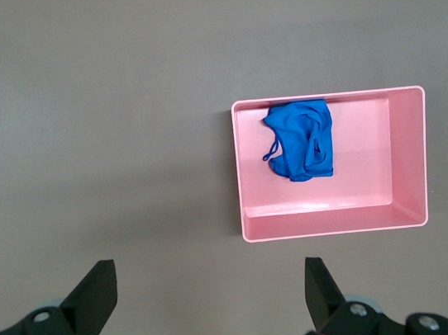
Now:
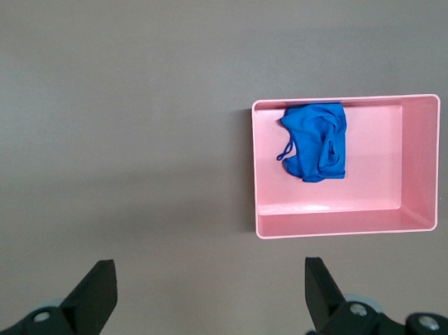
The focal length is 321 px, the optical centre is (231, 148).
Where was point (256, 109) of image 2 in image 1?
[238, 110]
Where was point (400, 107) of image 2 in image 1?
[386, 101]
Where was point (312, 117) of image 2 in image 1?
[296, 115]
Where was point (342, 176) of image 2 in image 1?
[330, 174]
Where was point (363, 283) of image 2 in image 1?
[357, 281]
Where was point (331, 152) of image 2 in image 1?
[317, 150]
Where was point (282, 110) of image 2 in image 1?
[266, 110]
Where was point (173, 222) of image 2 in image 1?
[160, 228]
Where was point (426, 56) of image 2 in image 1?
[410, 47]
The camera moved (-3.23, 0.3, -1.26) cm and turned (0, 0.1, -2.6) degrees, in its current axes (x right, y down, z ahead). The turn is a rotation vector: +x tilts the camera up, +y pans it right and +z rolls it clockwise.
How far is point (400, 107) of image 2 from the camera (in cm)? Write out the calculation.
Match in image 1: (386, 101)
Lens distortion: small
Corrected for the turn = (386, 101) rotated by (0, -0.1, 2.6) degrees = (387, 108)
Parallax in x = 387 - 400 = -13 px
Pixels from centre = 387 - 231 = 156 px
Depth = (focal length × move right - pixels from centre × move ahead) / parallax = (321 × (-3.23) - 156 × (-1.26)) / (-13) = (-1036.83 - (-196.56)) / (-13) = -840.27 / (-13) = 64.6 cm
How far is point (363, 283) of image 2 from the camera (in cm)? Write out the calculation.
Match in image 1: (357, 281)
Lens distortion: small
Corrected for the turn = (357, 281) rotated by (0, -0.1, 2.6) degrees = (350, 286)
Parallax in x = 350 - 363 = -13 px
Pixels from centre = 350 - 231 = 119 px
Depth = (focal length × move right - pixels from centre × move ahead) / parallax = (321 × (-3.23) - 119 × (-1.26)) / (-13) = (-1036.83 - (-149.94)) / (-13) = -886.89 / (-13) = 68.2 cm
